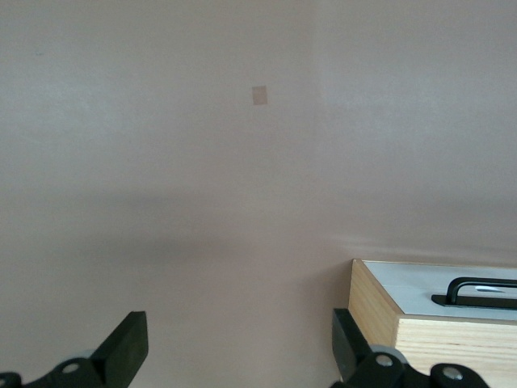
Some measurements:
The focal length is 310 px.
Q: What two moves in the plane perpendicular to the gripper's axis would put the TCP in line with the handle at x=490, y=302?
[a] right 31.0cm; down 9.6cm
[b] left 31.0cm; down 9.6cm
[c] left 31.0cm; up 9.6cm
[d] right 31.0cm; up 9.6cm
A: a
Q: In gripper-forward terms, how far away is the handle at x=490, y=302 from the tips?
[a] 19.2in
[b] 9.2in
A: b
